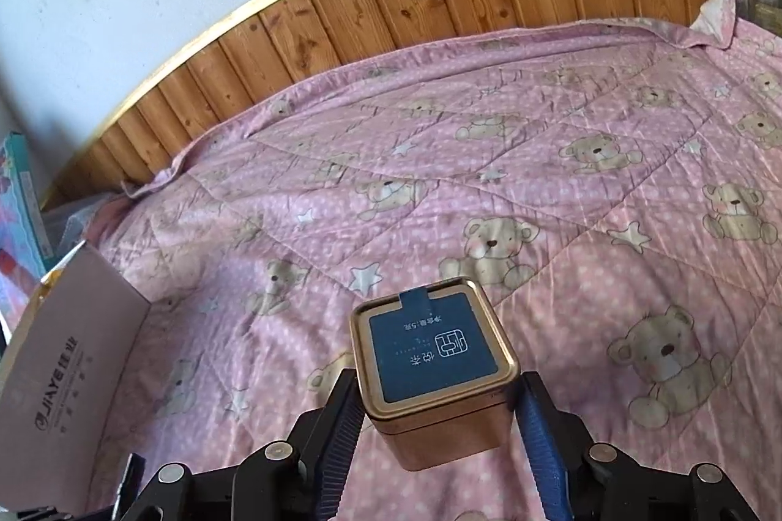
<question>How broad is the box at pixel (436,360) (inches)? Answer in a sentence.</question>
<answer>That'd be about 1.8 inches.</answer>
<question>What's the depth of the box at pixel (436,360) in this frame (inches)? Answer in a sentence.</question>
<answer>That's 4.4 inches.</answer>
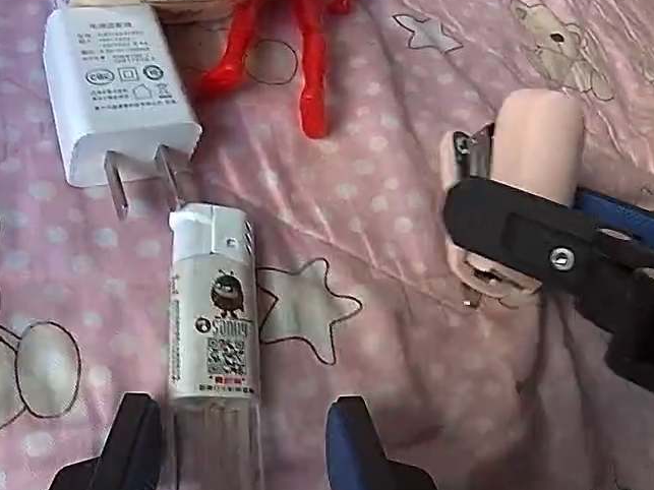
<question>How broad is the white plug charger (inches)? Answer in a sentence.</question>
<answer>That'd be about 1.2 inches.</answer>
<question>What's the depth of the white plug charger in this frame (inches)? Answer in a sentence.</question>
<answer>That's 5.3 inches.</answer>
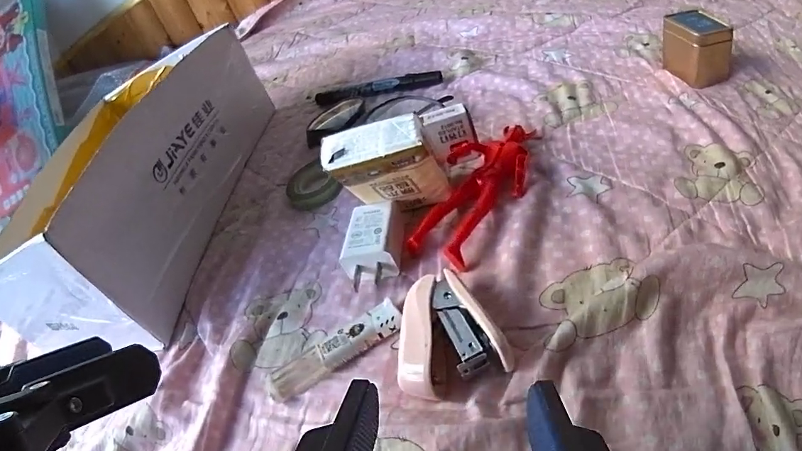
<question>What's the depth of the small gold tin in this frame (inches)? Answer in a sentence.</question>
<answer>That's 10.2 inches.</answer>
